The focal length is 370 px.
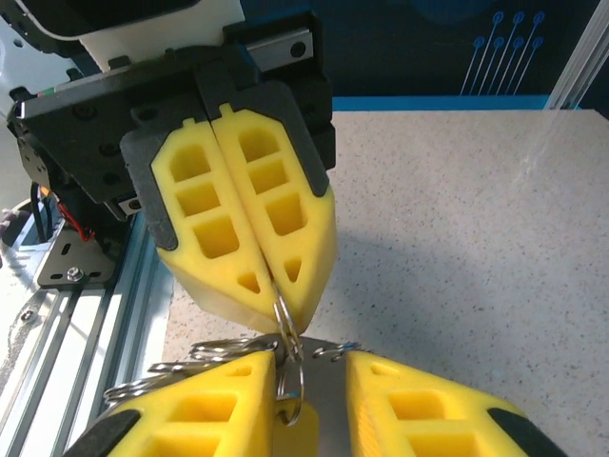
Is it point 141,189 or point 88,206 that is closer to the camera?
point 141,189

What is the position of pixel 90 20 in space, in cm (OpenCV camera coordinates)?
(-5.7, -5.6, 9.8)

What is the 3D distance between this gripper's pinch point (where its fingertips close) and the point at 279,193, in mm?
48

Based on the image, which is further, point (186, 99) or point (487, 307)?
point (487, 307)

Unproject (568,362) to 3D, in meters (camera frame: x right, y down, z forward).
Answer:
(0.231, 0.114, 0.324)

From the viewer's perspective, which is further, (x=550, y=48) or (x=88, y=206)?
(x=550, y=48)

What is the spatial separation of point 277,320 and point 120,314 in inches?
11.67

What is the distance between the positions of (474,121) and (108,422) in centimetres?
68.1

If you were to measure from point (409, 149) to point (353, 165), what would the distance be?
0.329 ft

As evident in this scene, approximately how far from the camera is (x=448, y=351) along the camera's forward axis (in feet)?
1.071

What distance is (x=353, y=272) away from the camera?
38.3 cm

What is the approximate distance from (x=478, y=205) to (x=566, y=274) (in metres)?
0.125

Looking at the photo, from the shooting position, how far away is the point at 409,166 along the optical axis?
52.2cm

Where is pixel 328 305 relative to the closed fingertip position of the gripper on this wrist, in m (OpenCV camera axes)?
(0.020, 0.035, 0.262)

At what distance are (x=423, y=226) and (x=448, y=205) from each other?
56mm

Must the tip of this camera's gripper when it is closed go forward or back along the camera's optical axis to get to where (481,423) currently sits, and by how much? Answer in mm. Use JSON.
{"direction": "back", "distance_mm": 34}

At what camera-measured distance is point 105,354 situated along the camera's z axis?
0.310m

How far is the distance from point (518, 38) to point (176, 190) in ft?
2.460

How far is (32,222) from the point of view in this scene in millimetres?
413

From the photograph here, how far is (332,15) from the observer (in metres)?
0.585

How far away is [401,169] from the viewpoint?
1.686ft

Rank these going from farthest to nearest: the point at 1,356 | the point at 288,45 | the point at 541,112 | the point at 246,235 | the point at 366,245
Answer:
the point at 541,112
the point at 366,245
the point at 1,356
the point at 288,45
the point at 246,235

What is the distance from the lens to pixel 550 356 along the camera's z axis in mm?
327

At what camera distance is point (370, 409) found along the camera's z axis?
0.064 metres

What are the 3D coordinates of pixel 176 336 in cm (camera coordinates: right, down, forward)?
(-11.2, 9.1, 32.3)

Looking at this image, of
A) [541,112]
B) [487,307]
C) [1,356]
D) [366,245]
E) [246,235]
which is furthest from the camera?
[541,112]

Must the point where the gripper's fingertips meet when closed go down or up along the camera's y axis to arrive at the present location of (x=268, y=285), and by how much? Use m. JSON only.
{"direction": "up", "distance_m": 0.021}
